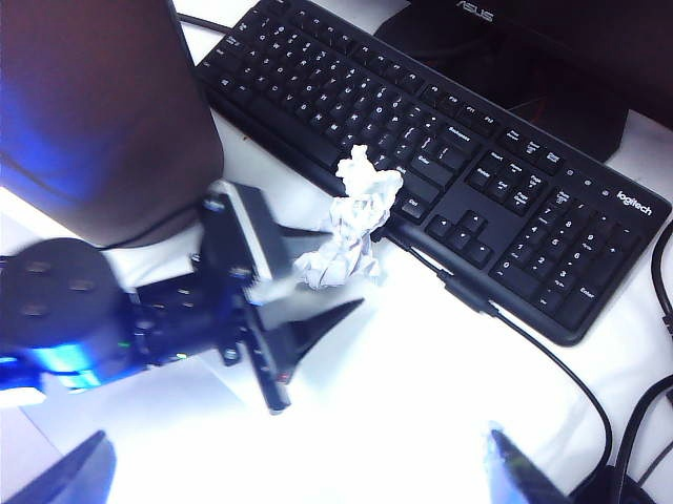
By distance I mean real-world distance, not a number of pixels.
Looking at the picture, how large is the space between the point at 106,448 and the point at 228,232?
0.613 feet

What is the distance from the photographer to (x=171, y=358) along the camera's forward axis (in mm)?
313

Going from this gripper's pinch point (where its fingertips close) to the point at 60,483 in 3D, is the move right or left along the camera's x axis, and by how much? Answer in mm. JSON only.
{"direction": "left", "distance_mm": 37}

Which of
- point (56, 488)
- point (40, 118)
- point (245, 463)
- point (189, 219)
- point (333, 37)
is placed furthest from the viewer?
point (333, 37)

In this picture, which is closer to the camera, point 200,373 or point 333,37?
point 200,373

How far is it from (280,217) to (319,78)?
0.478 feet

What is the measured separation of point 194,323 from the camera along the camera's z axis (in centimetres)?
30.7

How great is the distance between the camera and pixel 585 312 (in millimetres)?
372

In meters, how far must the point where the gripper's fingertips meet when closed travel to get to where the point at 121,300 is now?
0.197

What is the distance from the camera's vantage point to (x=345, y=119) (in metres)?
0.453

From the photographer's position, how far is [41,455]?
421mm

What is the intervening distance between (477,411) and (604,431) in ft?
0.300

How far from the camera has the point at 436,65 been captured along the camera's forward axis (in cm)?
46.4

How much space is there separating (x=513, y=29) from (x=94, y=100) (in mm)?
277

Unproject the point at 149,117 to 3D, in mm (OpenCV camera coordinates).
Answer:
(-125, -86, 311)

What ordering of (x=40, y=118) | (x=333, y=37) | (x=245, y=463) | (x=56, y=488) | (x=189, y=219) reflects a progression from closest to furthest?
(x=56, y=488) < (x=40, y=118) < (x=245, y=463) < (x=189, y=219) < (x=333, y=37)

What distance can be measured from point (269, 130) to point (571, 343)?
1.073 feet

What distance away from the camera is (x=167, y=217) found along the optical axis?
41.2 cm

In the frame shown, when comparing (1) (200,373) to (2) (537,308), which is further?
(1) (200,373)

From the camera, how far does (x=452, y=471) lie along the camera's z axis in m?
0.353

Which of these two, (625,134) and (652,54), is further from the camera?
(625,134)

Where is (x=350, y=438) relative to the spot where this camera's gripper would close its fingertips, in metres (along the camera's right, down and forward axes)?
(0.015, 0.107, 0.271)

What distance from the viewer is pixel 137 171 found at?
34.0 cm

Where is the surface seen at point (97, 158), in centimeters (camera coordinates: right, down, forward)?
(-15.7, -5.9, 30.8)

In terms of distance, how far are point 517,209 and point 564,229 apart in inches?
1.55

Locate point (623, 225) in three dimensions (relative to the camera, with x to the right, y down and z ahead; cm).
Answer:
(22.6, -2.0, 38.8)

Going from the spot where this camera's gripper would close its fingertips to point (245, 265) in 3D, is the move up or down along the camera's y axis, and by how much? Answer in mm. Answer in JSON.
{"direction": "up", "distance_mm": 29}
